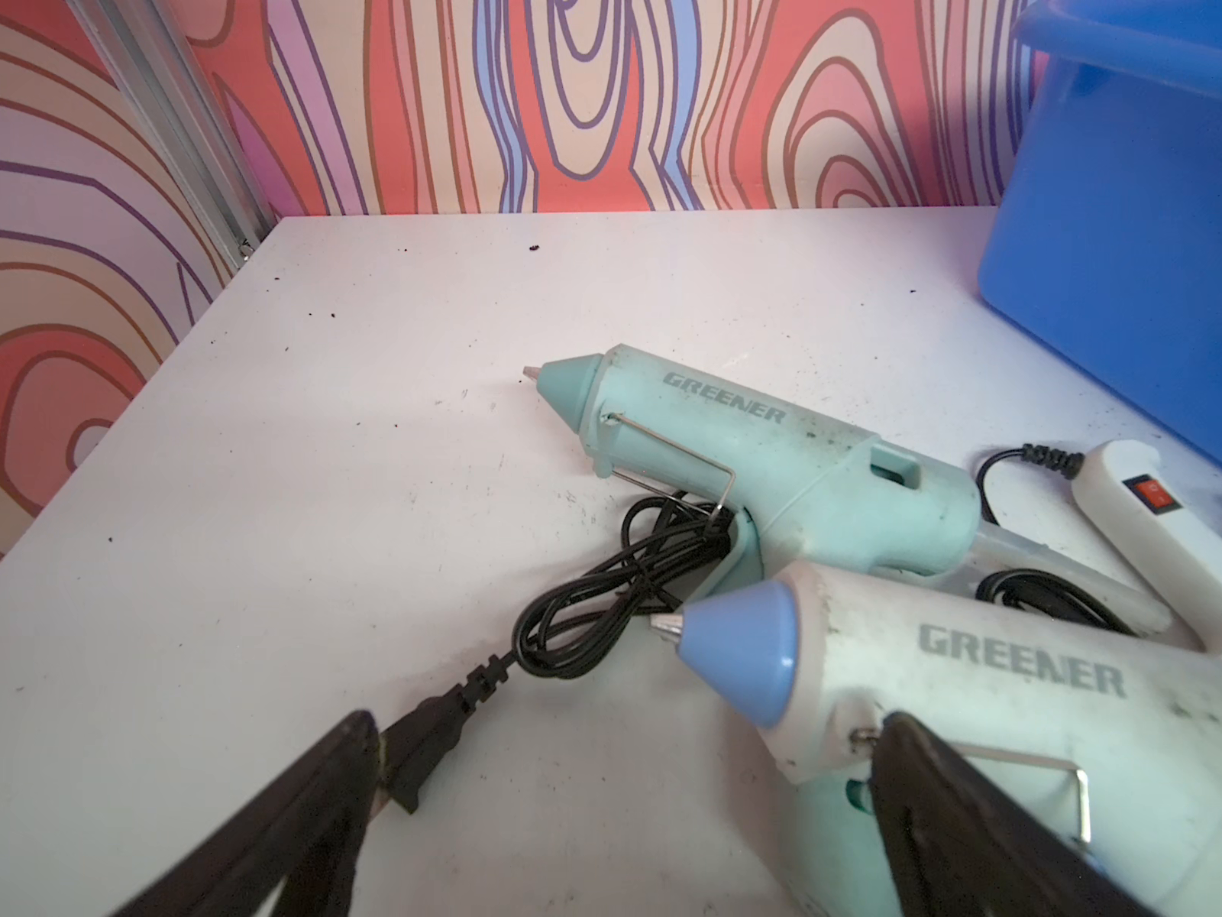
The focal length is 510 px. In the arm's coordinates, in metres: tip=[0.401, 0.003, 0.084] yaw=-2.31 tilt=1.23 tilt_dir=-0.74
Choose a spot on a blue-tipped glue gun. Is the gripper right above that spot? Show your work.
Blue-tipped glue gun: pixel (1000, 698)
Where the gripper would land: (627, 822)
Error right in the image ~ 0.075 m
Error up in the image ~ 0.008 m
Image right, in the arm's axes = (cos(yaw), sin(yaw)) = (cos(-2.31), sin(-2.31)) = (-0.674, -0.739)
Image up, in the arm's axes = (-sin(yaw), cos(yaw)) = (0.739, -0.674)
Move = error right * image right + error up * image up = 0.075 * (-0.674, -0.739) + 0.008 * (0.739, -0.674) = (-0.045, -0.061) m
Target = tip + move = (0.401, 0.003) + (-0.045, -0.061) = (0.356, -0.058) m
Length of the move = sqrt((-0.045)**2 + (-0.061)**2) = 0.076 m
Lined up (within 0.02 m)? 0.076 >= 0.02, so no
